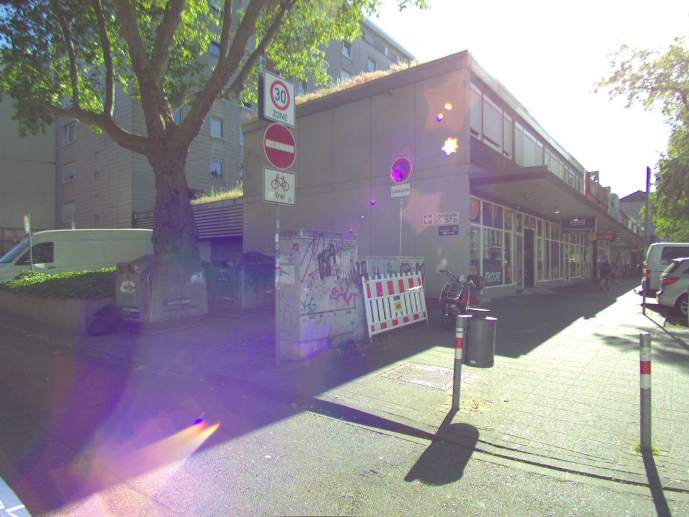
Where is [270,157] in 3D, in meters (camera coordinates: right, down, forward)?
(-0.95, -1.26, 5.47)

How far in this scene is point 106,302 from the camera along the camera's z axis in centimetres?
933

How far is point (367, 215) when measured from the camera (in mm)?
14662

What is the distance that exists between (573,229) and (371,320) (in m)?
18.0

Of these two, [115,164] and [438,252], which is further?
[115,164]

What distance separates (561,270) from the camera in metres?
22.7

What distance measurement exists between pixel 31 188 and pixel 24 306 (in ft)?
81.1

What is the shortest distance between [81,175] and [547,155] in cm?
2897

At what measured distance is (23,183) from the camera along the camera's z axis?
3004 centimetres

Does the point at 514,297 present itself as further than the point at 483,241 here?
Yes

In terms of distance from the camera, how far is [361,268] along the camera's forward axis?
7.28 meters

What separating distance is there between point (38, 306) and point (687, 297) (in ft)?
53.6

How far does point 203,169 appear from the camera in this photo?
1121 inches

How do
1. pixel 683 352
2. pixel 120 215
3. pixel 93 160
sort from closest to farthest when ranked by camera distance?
pixel 683 352
pixel 120 215
pixel 93 160

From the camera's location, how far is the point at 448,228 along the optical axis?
12891mm

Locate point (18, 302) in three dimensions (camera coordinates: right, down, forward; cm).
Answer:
(-920, 120, 1165)

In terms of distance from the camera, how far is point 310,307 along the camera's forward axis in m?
6.15

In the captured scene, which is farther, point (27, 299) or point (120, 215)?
point (120, 215)

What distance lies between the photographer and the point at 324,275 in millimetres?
6373

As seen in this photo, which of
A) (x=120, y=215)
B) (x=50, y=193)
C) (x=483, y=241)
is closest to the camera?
(x=483, y=241)

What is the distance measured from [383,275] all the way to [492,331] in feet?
7.82

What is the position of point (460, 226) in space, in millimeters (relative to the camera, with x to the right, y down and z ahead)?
(3345, -901, 12701)

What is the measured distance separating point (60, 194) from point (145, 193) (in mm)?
11085
